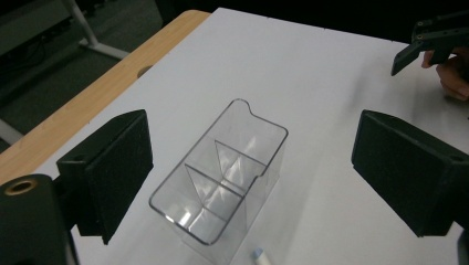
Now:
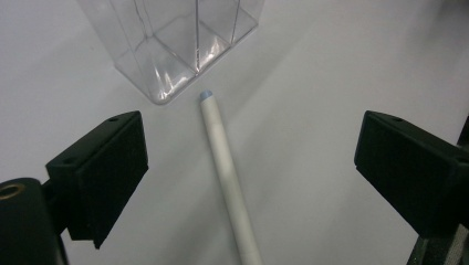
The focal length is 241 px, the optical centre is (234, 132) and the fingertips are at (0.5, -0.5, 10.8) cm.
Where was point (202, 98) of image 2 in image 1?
[256, 257]
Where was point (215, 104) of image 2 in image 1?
[266, 259]
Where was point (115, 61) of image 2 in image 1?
[181, 236]
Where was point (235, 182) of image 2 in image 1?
out of view
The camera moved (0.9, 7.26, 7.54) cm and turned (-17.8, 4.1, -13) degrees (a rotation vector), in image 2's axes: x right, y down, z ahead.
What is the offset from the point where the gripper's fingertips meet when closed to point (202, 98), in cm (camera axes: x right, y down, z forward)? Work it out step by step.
Match in image 1: (256, 257)
Lens distortion: small
Corrected for the turn = (256, 257) rotated by (17.8, -4.1, 13) degrees = (220, 173)
Parallax in y = 173 - 98 = 75 px
Pixels from centre = 173 - 132 = 41 px
Depth = (focal length * move down - pixels from centre * move ahead) / parallax = (241 * 7.26 - 41 * 7.54) / 75 = (1749.66 - 309.14) / 75 = 1440.52 / 75 = 19.2 cm
Right of the camera = (x - centre x) * depth / focal length = (202 - 234) * 19.2 / 241 = -2.5 cm
Down from the camera = (y - centre y) * depth / focal length = (98 - 132) * 19.2 / 241 = -2.7 cm
From the fingertips = (right, down, depth) - fingertips = (-2.5, -2.7, 19.2) - (0.5, -0.5, 10.8) = (-3.0, -2.2, 8.4) cm
Between the fingers? no
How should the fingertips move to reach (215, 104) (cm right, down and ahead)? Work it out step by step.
Match in image 1: (266, 259)
Lens distortion: small
Corrected for the turn = (266, 259) rotated by (17.8, -4.1, 13) degrees = (228, 176)
Parallax in y = 176 - 104 = 72 px
Pixels from centre = 176 - 132 = 44 px
Depth = (focal length * move down - pixels from centre * move ahead) / parallax = (241 * 7.26 - 44 * 7.54) / 72 = (1749.66 - 331.76) / 72 = 1417.9 / 72 = 19.7 cm
Right of the camera = (x - centre x) * depth / focal length = (215 - 234) * 19.7 / 241 = -1.6 cm
Down from the camera = (y - centre y) * depth / focal length = (104 - 132) * 19.7 / 241 = -2.3 cm
From the fingertips = (right, down, depth) - fingertips = (-1.6, -2.3, 19.7) - (0.5, -0.5, 10.8) = (-2.1, -1.8, 8.9) cm
Between the fingers? no
